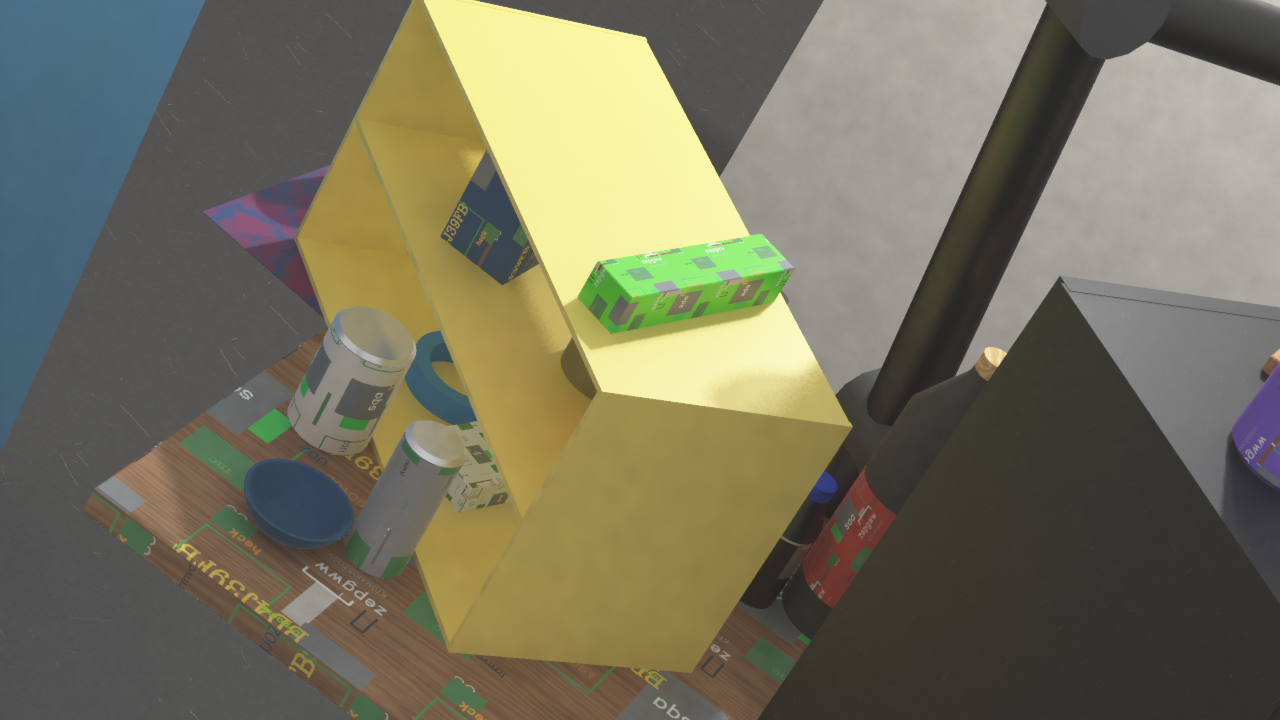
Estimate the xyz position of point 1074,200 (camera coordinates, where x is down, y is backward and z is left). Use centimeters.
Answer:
(-19.9, -374.3, -54.1)

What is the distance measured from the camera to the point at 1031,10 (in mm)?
3677

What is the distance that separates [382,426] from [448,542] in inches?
5.45

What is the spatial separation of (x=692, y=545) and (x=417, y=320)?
439 millimetres

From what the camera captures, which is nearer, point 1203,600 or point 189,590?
point 1203,600

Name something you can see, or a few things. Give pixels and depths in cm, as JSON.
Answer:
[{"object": "can", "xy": [351, 380], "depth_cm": 246.7}]

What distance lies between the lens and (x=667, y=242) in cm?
245.0

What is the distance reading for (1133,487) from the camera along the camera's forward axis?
2.132 metres

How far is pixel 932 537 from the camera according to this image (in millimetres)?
2310

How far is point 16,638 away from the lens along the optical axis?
10.210 ft

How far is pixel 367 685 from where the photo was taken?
2.317m

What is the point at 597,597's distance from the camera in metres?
2.404

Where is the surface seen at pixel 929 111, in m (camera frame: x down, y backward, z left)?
(-0.313, -3.782, -0.364)

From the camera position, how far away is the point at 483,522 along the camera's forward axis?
2531 mm

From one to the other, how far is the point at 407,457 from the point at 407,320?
37.1 centimetres

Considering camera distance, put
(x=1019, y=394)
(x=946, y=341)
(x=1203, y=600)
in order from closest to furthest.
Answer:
(x=1203, y=600)
(x=1019, y=394)
(x=946, y=341)

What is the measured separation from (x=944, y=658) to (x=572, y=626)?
316 millimetres
